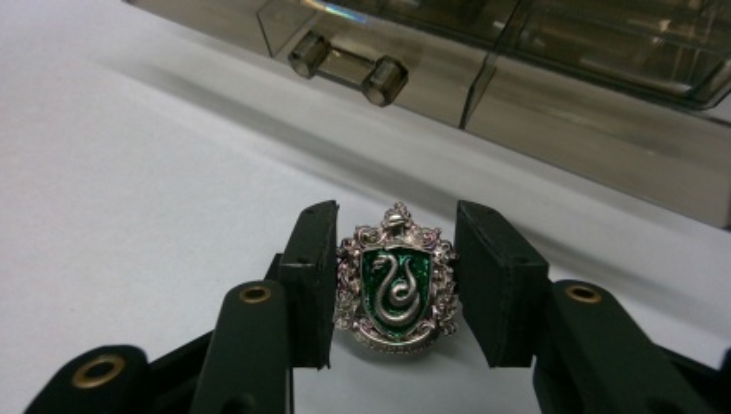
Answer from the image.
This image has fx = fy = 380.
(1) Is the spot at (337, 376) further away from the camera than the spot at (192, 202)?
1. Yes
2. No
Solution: 2.
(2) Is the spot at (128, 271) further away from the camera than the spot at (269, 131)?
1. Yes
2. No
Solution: 2.
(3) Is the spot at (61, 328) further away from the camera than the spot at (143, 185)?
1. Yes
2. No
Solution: 2.
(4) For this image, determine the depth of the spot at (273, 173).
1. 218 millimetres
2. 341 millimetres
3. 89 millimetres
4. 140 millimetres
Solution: 4.
